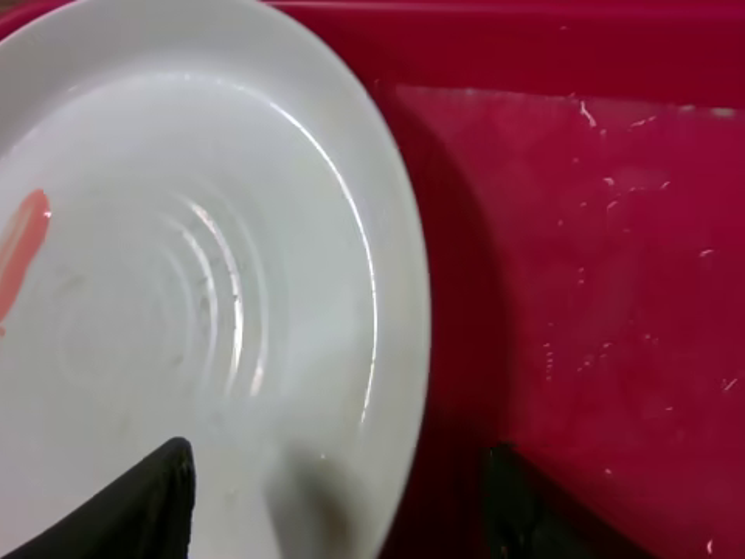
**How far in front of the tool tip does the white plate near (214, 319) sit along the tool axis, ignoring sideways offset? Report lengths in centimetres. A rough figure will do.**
Roughly 4 cm.

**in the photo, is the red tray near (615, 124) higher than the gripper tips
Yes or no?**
Yes.

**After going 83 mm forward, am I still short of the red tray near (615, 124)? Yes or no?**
no

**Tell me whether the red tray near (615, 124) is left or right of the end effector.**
Right, judging by the image.

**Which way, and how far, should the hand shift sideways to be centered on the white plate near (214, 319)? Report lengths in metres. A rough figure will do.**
About 0.03 m to the left, I think.

